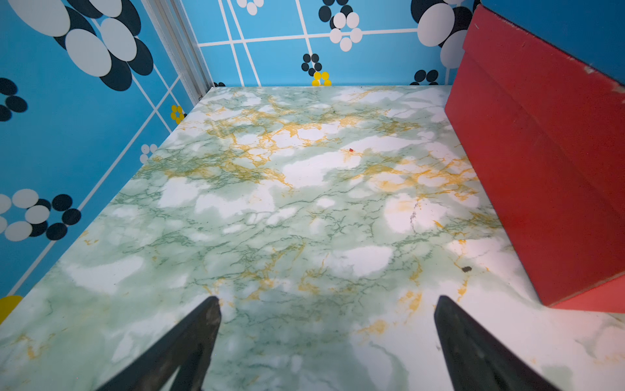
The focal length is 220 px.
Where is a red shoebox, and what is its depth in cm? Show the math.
Position in the image: (534, 110)
Opposite edges: (535, 36), (535, 288)
Span in the image = 288 - 36 = 252 px
True span ≈ 17.4 cm
Depth = focal length * true span / span in the image = 220 * 17.4 / 252 = 15.2 cm
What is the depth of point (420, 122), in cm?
30.4
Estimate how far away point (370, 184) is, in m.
0.235
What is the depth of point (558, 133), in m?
0.144
